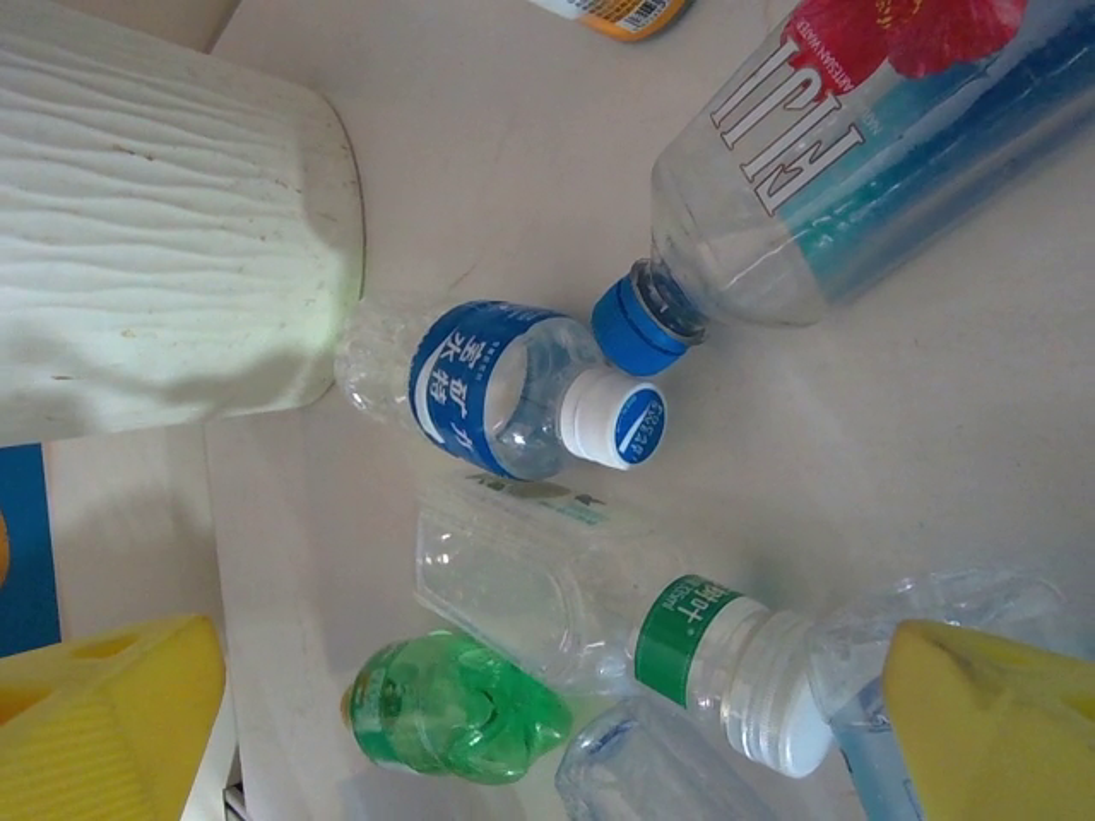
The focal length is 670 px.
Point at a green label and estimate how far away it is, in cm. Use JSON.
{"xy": [686, 608], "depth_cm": 19.6}
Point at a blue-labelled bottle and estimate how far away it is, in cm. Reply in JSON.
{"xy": [873, 120], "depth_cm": 13.6}
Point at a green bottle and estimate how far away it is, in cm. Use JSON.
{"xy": [435, 705], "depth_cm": 27.7}
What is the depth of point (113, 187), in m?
0.302
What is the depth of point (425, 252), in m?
0.353
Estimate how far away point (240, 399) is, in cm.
40.7
